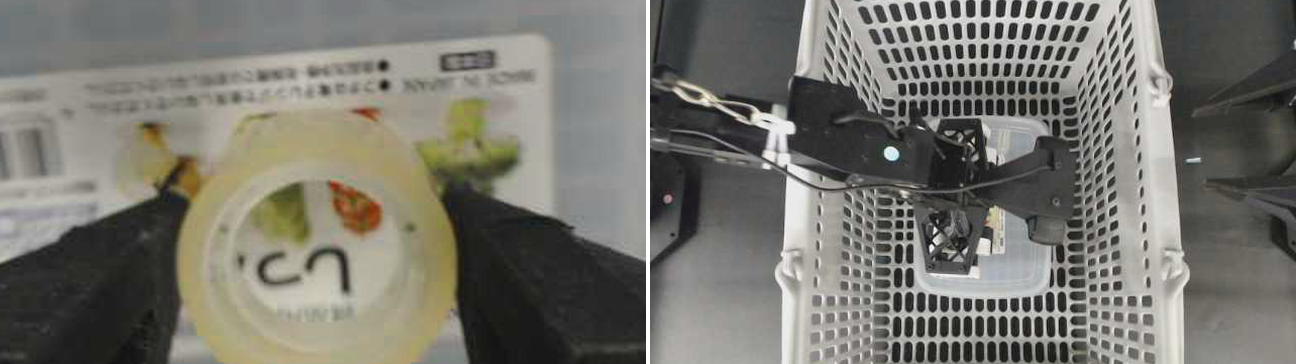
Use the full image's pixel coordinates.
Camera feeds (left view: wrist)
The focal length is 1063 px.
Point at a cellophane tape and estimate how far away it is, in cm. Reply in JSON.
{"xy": [317, 274], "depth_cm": 18.2}
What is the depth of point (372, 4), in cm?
17.0
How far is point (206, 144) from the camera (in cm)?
17.7
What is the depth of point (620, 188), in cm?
17.9
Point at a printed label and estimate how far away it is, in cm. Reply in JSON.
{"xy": [24, 141], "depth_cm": 17.7}
